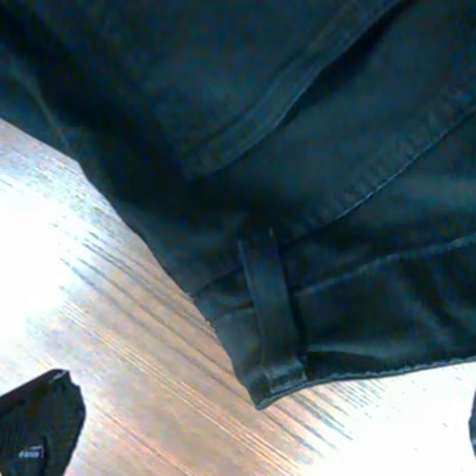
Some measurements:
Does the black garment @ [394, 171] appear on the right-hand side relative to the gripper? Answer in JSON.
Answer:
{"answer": true}
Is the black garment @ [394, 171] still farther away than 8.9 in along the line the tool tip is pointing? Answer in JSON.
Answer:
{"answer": false}
